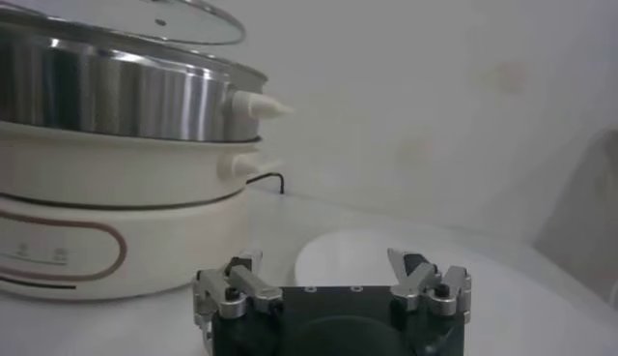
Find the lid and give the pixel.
(x=146, y=20)
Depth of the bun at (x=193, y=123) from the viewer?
not in the image
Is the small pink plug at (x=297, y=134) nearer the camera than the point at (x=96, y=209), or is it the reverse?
not in the image
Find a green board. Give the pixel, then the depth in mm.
not in the image
